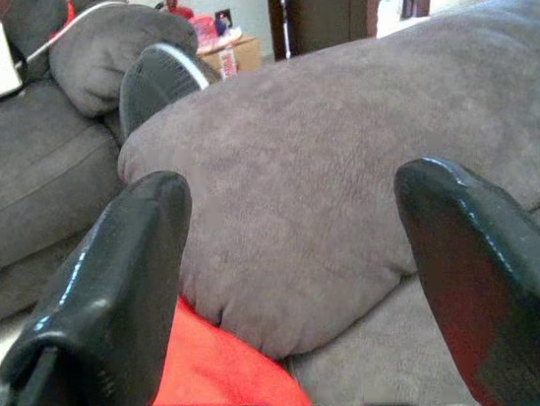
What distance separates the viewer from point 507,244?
0.07m

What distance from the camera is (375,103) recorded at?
35.5 cm

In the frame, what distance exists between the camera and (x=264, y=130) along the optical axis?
33.1 centimetres

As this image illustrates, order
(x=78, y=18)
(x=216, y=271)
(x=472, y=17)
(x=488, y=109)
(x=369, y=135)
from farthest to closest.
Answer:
(x=78, y=18) > (x=472, y=17) > (x=488, y=109) > (x=369, y=135) > (x=216, y=271)

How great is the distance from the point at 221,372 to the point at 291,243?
0.10m

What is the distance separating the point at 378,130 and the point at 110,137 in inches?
24.17

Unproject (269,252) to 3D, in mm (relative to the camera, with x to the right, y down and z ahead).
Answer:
(-2, 36, 291)

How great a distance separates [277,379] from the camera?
0.913ft

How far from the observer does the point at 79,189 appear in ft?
2.54

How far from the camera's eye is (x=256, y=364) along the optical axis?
279 millimetres

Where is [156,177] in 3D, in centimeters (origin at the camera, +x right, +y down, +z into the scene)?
(-2.6, -0.6, 8.9)

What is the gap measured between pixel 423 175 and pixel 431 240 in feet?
0.05

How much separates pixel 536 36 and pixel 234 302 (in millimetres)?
443

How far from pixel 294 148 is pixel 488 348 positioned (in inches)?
10.33

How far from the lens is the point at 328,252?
11.88 inches

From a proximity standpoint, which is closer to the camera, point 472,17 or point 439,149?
point 439,149

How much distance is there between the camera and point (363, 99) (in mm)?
358

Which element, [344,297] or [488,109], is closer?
[344,297]

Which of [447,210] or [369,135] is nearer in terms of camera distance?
[447,210]

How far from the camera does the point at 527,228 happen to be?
0.07 metres

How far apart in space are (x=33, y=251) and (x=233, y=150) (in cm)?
67.1

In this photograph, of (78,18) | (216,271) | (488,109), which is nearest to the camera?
(216,271)

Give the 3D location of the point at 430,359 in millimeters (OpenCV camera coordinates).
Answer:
(113, 110, 284)
